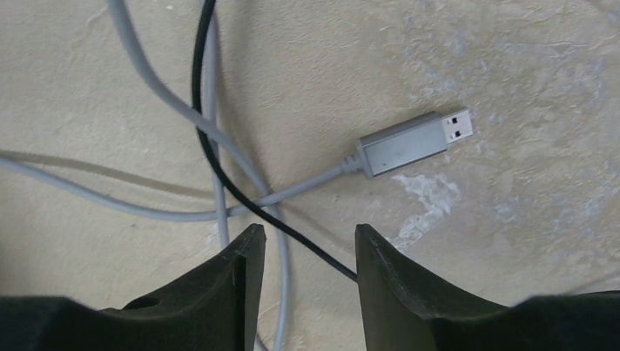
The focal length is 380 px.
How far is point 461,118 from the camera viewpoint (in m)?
0.15

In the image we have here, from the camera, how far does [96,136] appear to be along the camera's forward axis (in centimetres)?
15.5

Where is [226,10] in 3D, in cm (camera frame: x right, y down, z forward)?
(-3.0, -6.0, 14.0)

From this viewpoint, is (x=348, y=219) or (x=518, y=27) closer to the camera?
(x=518, y=27)

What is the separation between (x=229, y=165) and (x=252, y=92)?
3.3cm

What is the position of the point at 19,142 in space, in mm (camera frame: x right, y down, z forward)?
(-119, -13, 155)

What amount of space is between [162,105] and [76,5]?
4.4cm

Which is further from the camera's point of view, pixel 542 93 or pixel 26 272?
pixel 26 272

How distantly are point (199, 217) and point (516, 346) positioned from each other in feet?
0.49

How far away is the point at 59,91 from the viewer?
148mm

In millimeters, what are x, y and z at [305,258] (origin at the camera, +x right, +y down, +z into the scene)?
(-2, 40, 181)

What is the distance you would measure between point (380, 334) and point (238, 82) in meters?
0.11

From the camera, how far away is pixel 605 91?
0.15 meters

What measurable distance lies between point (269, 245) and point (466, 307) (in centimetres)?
12.1

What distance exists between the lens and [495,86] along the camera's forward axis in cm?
15.3

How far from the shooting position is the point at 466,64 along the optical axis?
0.491ft

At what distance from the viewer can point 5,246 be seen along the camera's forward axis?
0.568ft

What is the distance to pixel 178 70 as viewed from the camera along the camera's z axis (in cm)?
14.7

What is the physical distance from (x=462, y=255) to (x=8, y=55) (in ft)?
0.69

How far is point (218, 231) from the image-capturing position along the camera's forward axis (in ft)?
0.57

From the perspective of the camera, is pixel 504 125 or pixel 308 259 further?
pixel 308 259
